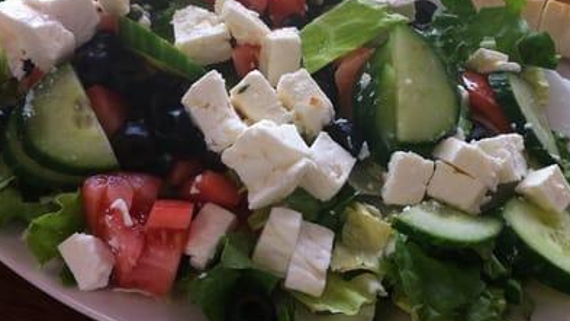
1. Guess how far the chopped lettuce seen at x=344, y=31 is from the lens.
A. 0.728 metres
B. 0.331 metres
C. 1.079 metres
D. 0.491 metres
D. 0.491 metres
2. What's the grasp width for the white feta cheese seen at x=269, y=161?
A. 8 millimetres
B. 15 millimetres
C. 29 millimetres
C. 29 millimetres
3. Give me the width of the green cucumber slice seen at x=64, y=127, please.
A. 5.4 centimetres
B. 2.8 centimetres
B. 2.8 centimetres
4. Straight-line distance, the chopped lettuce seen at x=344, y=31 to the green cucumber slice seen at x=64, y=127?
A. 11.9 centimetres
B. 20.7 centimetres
A. 11.9 centimetres
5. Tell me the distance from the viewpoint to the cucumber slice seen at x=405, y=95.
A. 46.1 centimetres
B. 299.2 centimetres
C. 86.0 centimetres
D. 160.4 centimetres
A. 46.1 centimetres
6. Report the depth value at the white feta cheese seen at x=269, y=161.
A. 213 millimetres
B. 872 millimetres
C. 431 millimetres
C. 431 millimetres
